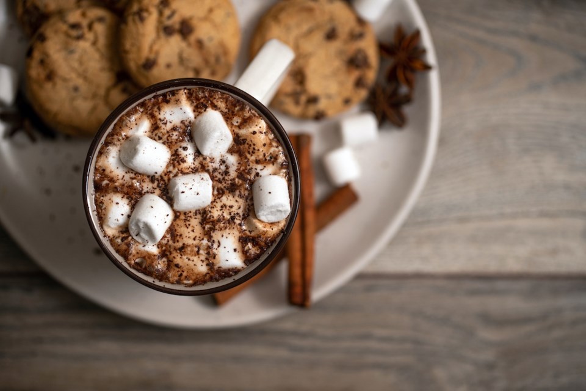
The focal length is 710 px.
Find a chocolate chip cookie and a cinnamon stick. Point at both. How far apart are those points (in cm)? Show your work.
Chocolate chip cookie: pixel (76, 70), depth ≈ 32.4 cm
Cinnamon stick: pixel (302, 230), depth ≈ 34.2 cm
Difference in the image plane ≈ 12.7 cm
Depth difference = 34.2 - 32.4 = 1.8 cm
Straight-line distance = √(difference in the image plane² + depth difference²) = √(12.7² + 1.8²) = 12.8 cm
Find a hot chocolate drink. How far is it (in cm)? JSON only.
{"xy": [191, 186], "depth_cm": 26.0}
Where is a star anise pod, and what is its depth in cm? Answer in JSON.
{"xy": [405, 57], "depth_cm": 34.6}
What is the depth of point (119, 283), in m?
0.345
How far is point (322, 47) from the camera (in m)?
0.347
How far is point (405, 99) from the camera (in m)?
0.351
